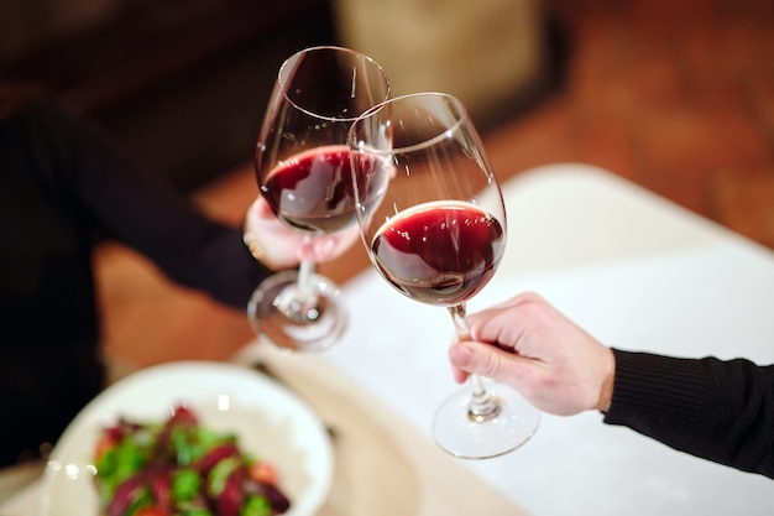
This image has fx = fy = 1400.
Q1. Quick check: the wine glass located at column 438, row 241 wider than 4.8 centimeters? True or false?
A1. True.

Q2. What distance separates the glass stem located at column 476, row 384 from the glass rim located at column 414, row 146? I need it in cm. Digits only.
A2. 19.4

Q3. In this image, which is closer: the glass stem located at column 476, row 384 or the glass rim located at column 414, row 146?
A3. glass rim

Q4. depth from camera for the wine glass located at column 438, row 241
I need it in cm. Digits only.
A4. 79.8

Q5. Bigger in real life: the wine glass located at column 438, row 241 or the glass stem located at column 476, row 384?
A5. wine glass

